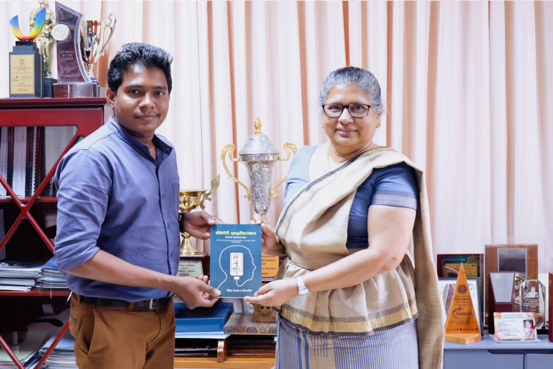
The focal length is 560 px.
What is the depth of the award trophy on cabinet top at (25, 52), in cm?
217.4
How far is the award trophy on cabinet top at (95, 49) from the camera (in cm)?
232.4
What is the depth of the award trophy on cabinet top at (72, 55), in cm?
217.0
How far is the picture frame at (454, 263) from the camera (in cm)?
236.9
